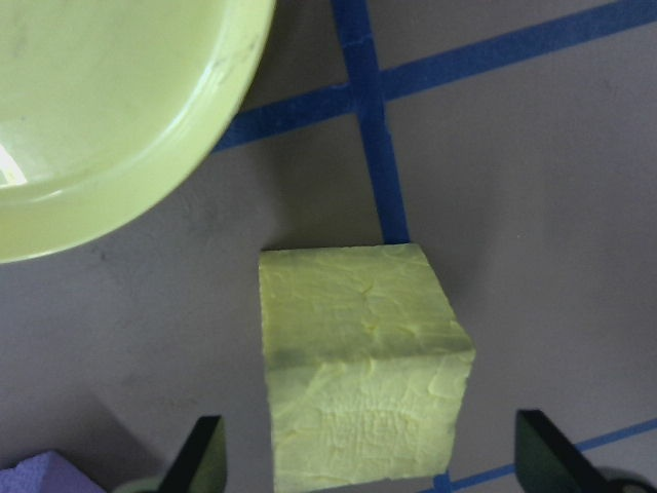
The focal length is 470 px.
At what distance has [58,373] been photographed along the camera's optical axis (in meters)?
0.19

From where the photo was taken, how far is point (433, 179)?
17.2 cm

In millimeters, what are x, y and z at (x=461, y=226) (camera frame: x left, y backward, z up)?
(-50, -185, 8)

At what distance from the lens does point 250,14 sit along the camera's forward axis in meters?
0.12

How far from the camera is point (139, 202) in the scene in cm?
14.1

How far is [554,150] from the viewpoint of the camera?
0.17m

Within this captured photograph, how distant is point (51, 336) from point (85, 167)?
76 mm

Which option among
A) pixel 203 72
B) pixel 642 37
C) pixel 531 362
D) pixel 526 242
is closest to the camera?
pixel 203 72

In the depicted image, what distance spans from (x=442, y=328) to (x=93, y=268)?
0.12m

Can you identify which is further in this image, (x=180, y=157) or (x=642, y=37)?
(x=642, y=37)

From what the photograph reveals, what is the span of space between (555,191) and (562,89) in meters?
0.04

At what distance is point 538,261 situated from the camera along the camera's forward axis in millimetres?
200

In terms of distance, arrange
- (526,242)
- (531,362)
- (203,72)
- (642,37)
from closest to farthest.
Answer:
(203,72), (642,37), (526,242), (531,362)

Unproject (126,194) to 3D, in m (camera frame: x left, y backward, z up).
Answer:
(0.062, -0.142, 0.015)

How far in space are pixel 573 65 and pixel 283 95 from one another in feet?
0.32

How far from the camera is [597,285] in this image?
21.2cm

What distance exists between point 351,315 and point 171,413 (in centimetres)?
11.4

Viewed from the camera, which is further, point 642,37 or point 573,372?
point 573,372

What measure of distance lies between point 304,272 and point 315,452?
58mm

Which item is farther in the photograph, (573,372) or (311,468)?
(573,372)

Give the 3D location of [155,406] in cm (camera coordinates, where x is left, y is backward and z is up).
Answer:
(7.8, -20.8, -7.0)

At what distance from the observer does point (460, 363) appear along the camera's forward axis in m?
0.14

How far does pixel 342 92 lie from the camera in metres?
0.15
